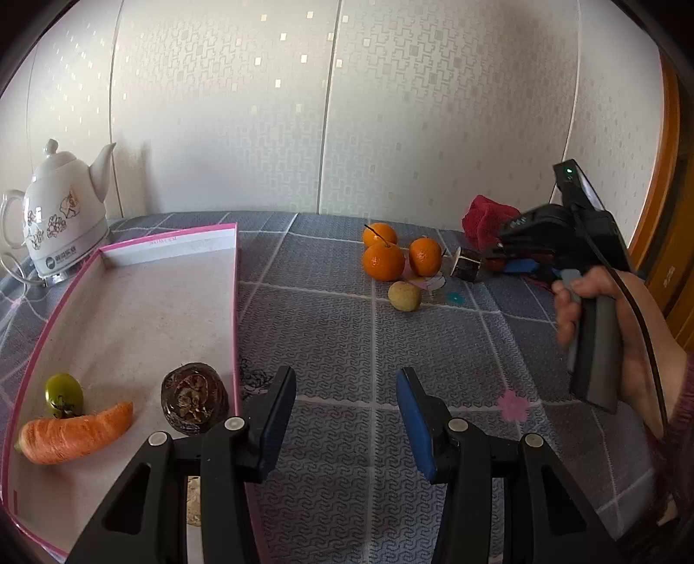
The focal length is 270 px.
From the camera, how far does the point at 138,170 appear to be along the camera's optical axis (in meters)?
0.314

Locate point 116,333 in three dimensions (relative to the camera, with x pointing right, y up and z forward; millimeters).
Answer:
(-195, -26, 165)

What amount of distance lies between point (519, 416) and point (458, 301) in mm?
129

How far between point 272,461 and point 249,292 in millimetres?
177

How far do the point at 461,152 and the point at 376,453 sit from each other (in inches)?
15.20

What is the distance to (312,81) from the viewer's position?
26.1cm

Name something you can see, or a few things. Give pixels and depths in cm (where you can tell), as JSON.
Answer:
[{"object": "pink-edged tray", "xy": [230, 278]}, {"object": "dark brown fruit", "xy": [194, 398], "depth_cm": 11.8}, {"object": "red towel", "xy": [486, 217], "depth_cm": 28.5}, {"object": "green tomato", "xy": [64, 394]}, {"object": "white floral teapot", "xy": [60, 217]}, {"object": "carrot", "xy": [73, 434]}]

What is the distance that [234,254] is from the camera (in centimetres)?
26.7

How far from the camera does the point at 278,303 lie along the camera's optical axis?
0.220 metres

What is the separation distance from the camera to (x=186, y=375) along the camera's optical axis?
125 mm

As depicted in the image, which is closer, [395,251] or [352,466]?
[352,466]

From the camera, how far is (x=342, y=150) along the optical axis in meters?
0.328

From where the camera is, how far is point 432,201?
0.370 metres

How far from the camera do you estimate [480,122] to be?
283 millimetres

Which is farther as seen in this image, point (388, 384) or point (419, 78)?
point (419, 78)

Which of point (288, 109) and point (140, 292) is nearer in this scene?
point (140, 292)

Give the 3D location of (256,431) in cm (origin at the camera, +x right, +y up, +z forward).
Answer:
(-2.8, -4.0, 7.3)

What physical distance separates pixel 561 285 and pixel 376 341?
165mm
